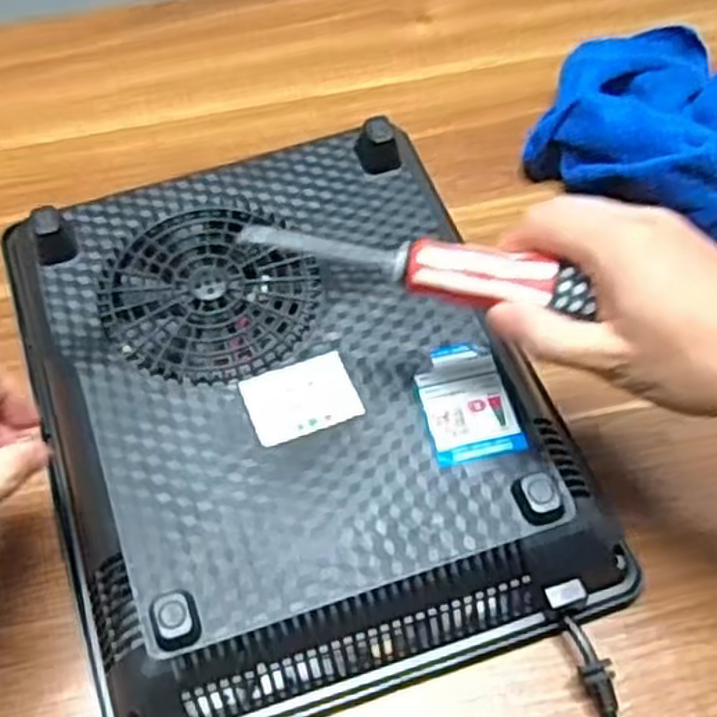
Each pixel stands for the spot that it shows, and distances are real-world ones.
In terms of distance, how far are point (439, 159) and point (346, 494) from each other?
0.281 metres

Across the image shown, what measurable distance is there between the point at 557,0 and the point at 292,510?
19.14 inches

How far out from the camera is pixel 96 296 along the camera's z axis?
506 mm

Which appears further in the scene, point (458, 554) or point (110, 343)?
point (110, 343)

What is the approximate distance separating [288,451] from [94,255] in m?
0.176

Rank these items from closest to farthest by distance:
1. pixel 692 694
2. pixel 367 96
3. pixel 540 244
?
pixel 540 244
pixel 692 694
pixel 367 96

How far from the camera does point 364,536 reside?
0.426m

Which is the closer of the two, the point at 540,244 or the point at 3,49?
the point at 540,244

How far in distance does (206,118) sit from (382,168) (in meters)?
0.163

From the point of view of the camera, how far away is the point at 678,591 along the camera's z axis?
0.470m

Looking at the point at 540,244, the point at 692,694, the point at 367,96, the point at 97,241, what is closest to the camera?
the point at 540,244

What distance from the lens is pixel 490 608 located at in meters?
0.435

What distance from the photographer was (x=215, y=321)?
1.620ft

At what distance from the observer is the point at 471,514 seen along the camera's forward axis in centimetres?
43.1

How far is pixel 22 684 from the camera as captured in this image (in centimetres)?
43.7

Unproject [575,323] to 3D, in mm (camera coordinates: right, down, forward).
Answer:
(90, -14, 386)

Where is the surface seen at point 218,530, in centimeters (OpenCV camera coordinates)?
(-6.8, 8.3, 42.7)

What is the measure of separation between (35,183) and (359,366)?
29.9 centimetres

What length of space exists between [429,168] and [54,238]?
0.251m

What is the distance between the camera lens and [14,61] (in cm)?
67.8

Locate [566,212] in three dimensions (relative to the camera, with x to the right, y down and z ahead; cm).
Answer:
(8.8, -6.1, 39.4)

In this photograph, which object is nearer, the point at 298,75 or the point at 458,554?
the point at 458,554

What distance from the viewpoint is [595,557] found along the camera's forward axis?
0.439m
